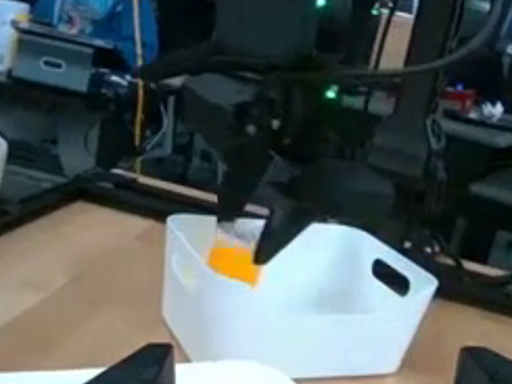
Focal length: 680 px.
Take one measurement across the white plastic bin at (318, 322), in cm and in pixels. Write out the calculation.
Physical size: about 20.5 cm
Edges: (164, 292), (427, 308)
Apparent size = sqrt((427 - 164)^2 + (308 - 292)^2) = 263 px
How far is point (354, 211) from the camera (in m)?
0.432
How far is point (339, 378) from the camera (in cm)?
52.6
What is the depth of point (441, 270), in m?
0.785
